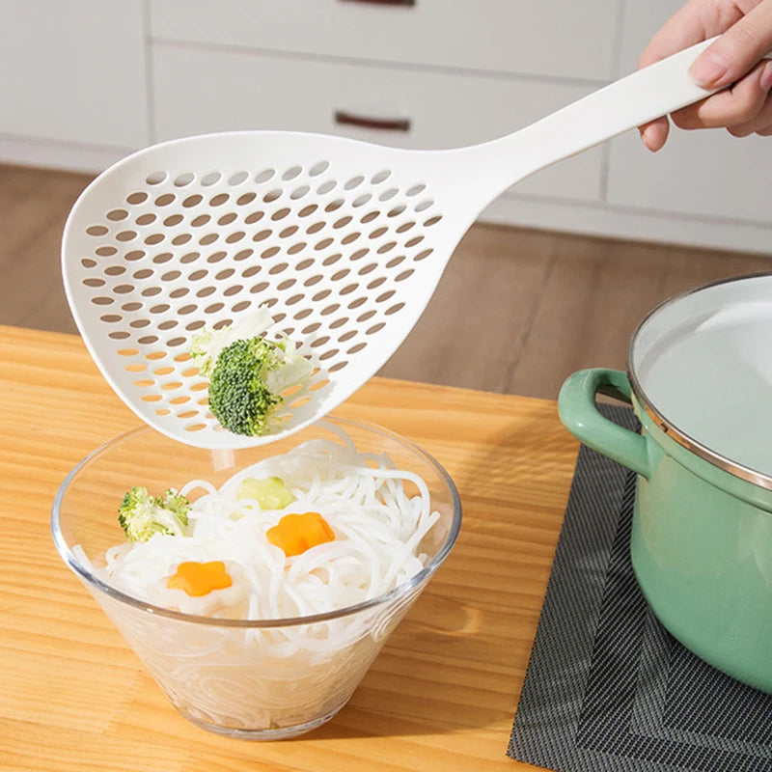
1. Verify: width of the clear glass bowl at [228, 648] > 30 cm?
nope
2. Give me the width of the green broccoli floret at [248, 372], please.
approximately 4.8 cm
3. Roughly how long would you say the cabinet drawer at [358, 94] is?
approximately 57.1 cm
4. Tell me how wide the white slotted spoon at [298, 243] is.
approximately 13.1 cm
5. Along its longest axis, how long is the orange flower-shaped carrot slice at [300, 533]?
approximately 2.7 cm
